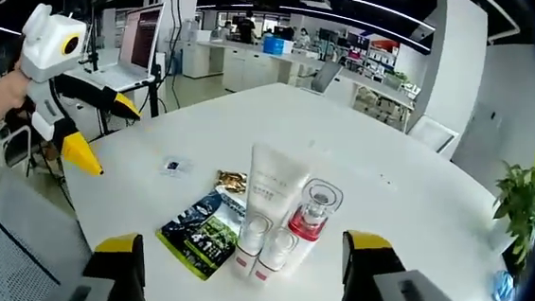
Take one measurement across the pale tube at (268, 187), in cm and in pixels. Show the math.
Physical size ≈ 5.3 cm
Edges: (248, 178), (295, 200)
Apparent size = √((295 - 248)² + (200 - 178)²) = 52 px
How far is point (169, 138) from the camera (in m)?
0.52
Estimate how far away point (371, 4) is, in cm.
287.1
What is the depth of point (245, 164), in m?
0.46
